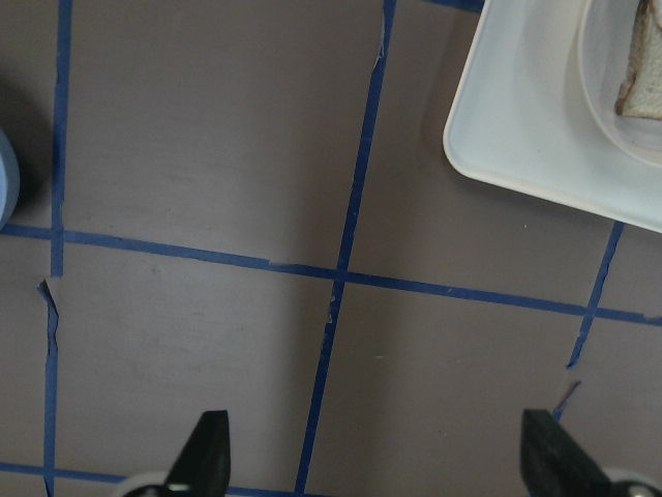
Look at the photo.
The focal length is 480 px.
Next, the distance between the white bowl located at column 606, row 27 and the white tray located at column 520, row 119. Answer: 9.7 centimetres
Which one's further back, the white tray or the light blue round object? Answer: the white tray
